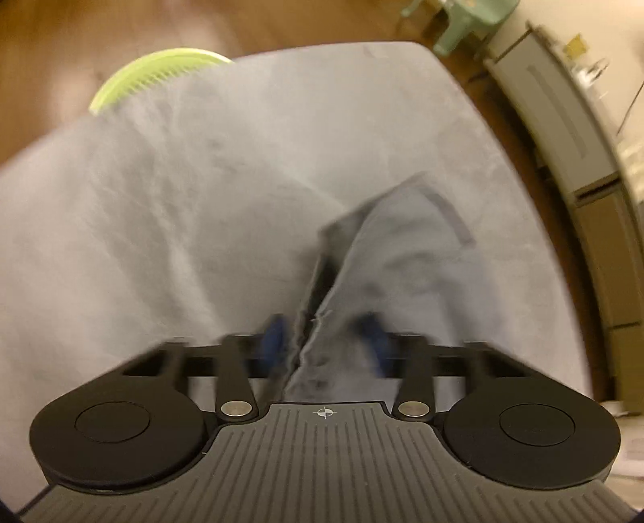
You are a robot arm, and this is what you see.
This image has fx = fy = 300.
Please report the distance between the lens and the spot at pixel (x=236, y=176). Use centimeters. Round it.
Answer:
19
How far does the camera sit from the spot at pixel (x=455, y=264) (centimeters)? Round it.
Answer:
20
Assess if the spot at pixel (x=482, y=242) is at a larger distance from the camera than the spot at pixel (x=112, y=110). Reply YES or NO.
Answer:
YES
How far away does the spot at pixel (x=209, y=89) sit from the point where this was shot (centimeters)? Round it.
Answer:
20
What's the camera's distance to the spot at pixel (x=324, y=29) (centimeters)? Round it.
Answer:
94
